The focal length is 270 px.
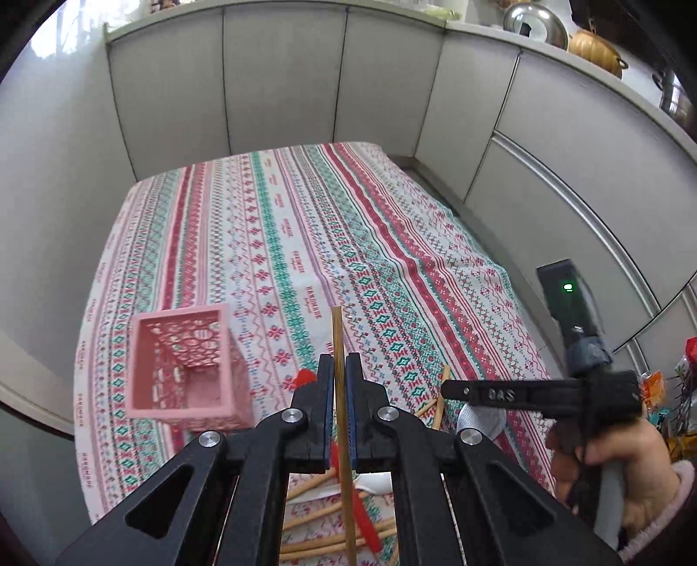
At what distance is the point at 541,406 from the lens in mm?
110

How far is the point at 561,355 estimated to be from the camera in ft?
2.004

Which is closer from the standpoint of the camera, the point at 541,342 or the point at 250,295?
the point at 250,295

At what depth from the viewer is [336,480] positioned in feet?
0.640

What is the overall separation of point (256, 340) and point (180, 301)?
0.115 m

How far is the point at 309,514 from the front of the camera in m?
0.173

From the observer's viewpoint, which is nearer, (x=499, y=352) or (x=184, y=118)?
(x=499, y=352)

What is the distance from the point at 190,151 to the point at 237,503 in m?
1.064

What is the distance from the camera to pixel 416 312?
30.8 cm

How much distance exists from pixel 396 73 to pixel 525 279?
889 millimetres

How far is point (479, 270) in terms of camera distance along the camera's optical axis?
14.05 inches

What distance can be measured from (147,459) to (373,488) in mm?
217

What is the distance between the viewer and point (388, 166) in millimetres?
519

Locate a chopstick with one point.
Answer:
(339, 348)

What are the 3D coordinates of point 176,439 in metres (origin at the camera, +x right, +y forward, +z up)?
(-0.156, 0.192, -0.138)

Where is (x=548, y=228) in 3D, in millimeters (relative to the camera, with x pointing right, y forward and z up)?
(600, 584, 189)

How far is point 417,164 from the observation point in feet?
3.713

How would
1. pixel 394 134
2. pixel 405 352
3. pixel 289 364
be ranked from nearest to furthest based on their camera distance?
1. pixel 289 364
2. pixel 405 352
3. pixel 394 134
